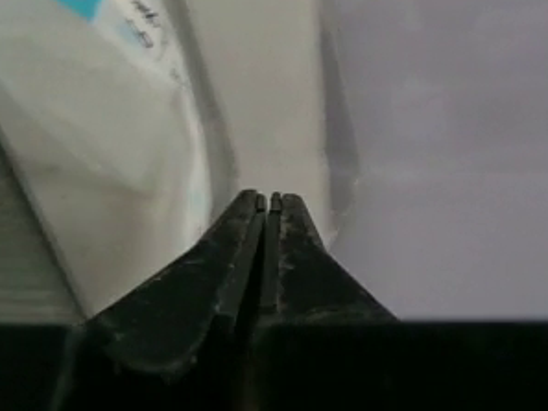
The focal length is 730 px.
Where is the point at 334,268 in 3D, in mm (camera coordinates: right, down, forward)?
(8, 8, 102)

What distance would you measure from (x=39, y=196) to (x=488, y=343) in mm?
148

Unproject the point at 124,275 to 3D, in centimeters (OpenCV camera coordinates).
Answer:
(-3.8, 1.7, 18.9)

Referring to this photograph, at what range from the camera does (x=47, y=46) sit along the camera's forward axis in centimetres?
14.9

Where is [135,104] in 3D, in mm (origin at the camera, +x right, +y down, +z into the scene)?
(-33, -24, 173)

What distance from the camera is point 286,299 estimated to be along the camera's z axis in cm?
9.0

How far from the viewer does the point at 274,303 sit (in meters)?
0.089

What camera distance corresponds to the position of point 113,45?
16.2cm

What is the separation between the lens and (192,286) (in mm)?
94

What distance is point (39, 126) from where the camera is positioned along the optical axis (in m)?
0.157

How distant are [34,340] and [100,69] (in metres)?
0.134

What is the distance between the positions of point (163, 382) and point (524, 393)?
0.070ft

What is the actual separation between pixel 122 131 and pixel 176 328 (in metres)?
0.099

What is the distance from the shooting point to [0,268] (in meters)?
0.186

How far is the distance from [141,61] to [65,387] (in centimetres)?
14.3

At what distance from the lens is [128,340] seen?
7.6 centimetres

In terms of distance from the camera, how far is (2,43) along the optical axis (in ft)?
0.467

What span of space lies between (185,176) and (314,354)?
0.163 m
